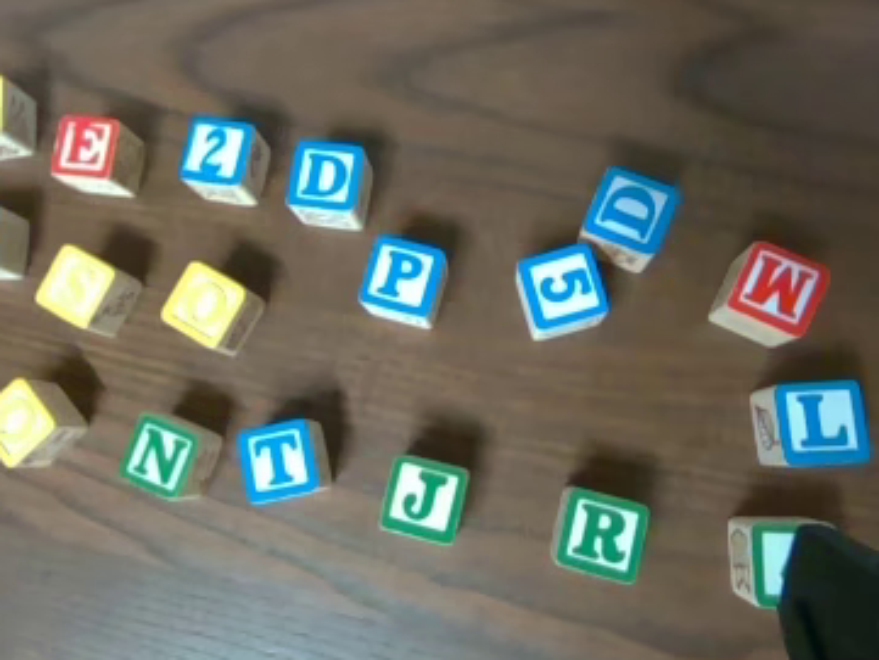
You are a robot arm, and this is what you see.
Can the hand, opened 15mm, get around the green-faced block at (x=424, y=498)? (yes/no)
no
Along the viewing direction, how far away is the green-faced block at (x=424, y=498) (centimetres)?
31.2cm
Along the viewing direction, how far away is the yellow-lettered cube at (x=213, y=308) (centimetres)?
34.2cm
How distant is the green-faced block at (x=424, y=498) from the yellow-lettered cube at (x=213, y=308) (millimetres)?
120mm
